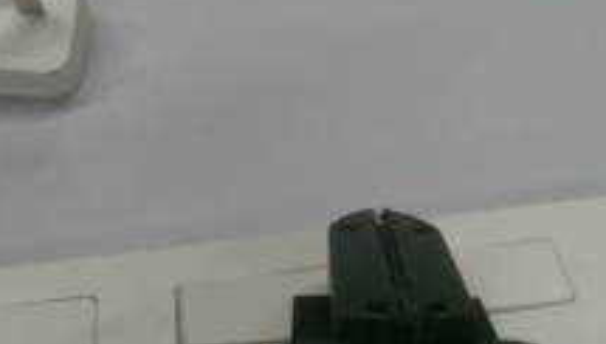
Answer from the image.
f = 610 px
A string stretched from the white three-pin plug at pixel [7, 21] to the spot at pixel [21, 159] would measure 3.5 centimetres.
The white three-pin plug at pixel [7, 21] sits 16.1 centimetres from the camera.
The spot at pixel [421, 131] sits 16.9 centimetres from the camera.
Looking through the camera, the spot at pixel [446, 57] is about 18.5 centimetres away.
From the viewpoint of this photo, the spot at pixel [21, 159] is 16.3 centimetres away.
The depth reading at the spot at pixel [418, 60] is 18.4 centimetres.
